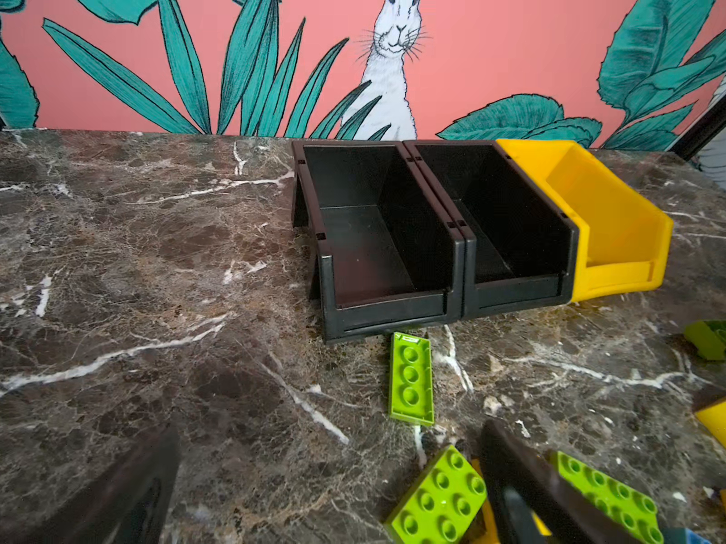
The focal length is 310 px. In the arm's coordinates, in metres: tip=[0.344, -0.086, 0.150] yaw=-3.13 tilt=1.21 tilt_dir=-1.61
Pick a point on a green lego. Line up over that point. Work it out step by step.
Green lego: pixel (411, 391)
Spot straight below the gripper: (293, 502)
Gap right in the image ~ 0.088 m
Gap up in the image ~ 0.065 m
Image right, in the arm's axes = (cos(yaw), sin(yaw)) = (cos(-3.13), sin(-3.13)) = (-1.000, -0.012)
Image up, in the arm's axes = (-sin(yaw), cos(yaw)) = (0.012, -1.000)
Move = gap right * image right + gap up * image up = 0.088 * (-1.000, -0.012) + 0.065 * (0.012, -1.000) = (-0.087, -0.066) m
Target = tip + move = (0.344, -0.086) + (-0.087, -0.066) = (0.257, -0.152) m
Distance to move = sqrt((-0.087)**2 + (-0.066)**2) = 0.109 m
Already lined up (within 0.02 m)? 0.109 >= 0.02, so no
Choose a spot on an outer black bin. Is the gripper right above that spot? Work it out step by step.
Outer black bin: pixel (386, 259)
Spot straight below the gripper: (293, 502)
Gap right in the image ~ 0.087 m
Gap up in the image ~ 0.196 m
Image right, in the arm's axes = (cos(yaw), sin(yaw)) = (cos(-3.13), sin(-3.13)) = (-1.000, -0.012)
Image up, in the arm's axes = (-sin(yaw), cos(yaw)) = (0.012, -1.000)
Move = gap right * image right + gap up * image up = 0.087 * (-1.000, -0.012) + 0.196 * (0.012, -1.000) = (-0.085, -0.197) m
Target = tip + move = (0.344, -0.086) + (-0.085, -0.197) = (0.259, -0.283) m
Distance to move = sqrt((-0.085)**2 + (-0.197)**2) = 0.215 m
Lined up (within 0.02 m)? 0.215 >= 0.02, so no
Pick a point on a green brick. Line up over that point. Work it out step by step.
Green brick: pixel (631, 508)
Spot straight below the gripper: (293, 502)
Gap right in the image ~ 0.228 m
Gap up in the image ~ -0.004 m
Image right, in the arm's axes = (cos(yaw), sin(yaw)) = (cos(-3.13), sin(-3.13)) = (-1.000, -0.012)
Image up, in the arm's axes = (-sin(yaw), cos(yaw)) = (0.012, -1.000)
Move = gap right * image right + gap up * image up = 0.228 * (-1.000, -0.012) + (-0.004) * (0.012, -1.000) = (-0.228, 0.001) m
Target = tip + move = (0.344, -0.086) + (-0.228, 0.001) = (0.116, -0.085) m
Distance to move = sqrt((-0.228)**2 + 0.001**2) = 0.228 m
Already lined up (within 0.02 m)? 0.228 >= 0.02, so no
